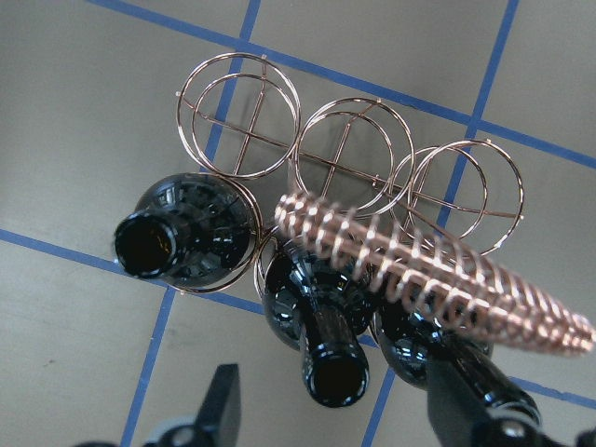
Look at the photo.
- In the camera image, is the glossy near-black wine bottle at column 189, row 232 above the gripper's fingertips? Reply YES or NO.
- YES.
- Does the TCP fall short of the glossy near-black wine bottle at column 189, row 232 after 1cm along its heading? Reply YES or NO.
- YES
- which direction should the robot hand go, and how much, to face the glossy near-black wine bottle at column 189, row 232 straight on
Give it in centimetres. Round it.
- Go 6cm to the left and 5cm up.
